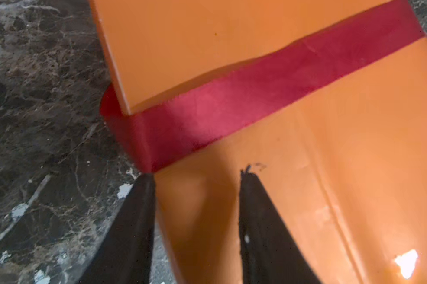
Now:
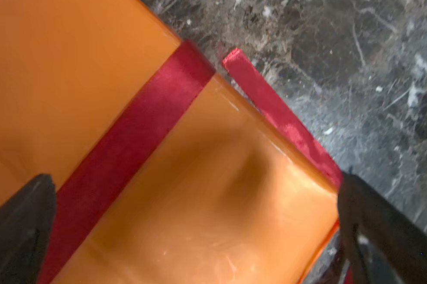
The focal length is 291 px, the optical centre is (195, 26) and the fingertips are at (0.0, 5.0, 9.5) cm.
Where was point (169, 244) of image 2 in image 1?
[358, 159]
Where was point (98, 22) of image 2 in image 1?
out of view
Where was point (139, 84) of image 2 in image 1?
[371, 4]
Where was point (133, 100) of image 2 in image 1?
[365, 13]
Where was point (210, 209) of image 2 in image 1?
[405, 146]
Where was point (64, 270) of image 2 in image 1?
[269, 118]
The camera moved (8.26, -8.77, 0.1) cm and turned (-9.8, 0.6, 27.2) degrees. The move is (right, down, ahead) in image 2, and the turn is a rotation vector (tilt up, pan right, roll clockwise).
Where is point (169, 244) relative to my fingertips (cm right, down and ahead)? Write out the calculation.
Same point in image 1: (358, 159)
Lens distortion: small
Without the rotation = (358, 159) rotated by (9.8, -0.6, -27.2) degrees = (378, 21)
Parallax in y = 21 - 244 = -223 px
Pixels from centre = 21 - 26 = -5 px
Depth = (focal length * move down - pixels from centre * move ahead) / parallax = (291 * (-8.77) - (-5) * 0.1) / (-223) = (-2552.07 - (-0.5)) / (-223) = -2551.57 / (-223) = 11.4 cm
Right of the camera: about -1.0 cm
Down from the camera: about 8.0 cm
Offset = (right, down, depth) - fingertips = (-1.0, 8.0, 11.4) - (0.0, 5.0, 9.5) = (-1.0, 3.0, 1.9) cm
Is that point where the fingertips would close? no
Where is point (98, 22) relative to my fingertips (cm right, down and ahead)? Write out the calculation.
Same point in image 1: out of view, so can't triangulate
Estimated depth: about 12.9 cm
Right of the camera = (x - centre x) * depth / focal length = (98 - 195) * 12.9 / 291 = -4.3 cm
Down from the camera = (y - centre y) * depth / focal length = (22 - 26) * 12.9 / 291 = -0.2 cm
Offset = (right, down, depth) - fingertips = (-4.3, -0.2, 12.9) - (0.0, 5.0, 9.5) = (-4.3, -5.2, 3.4) cm
Is that point where the fingertips would close? no
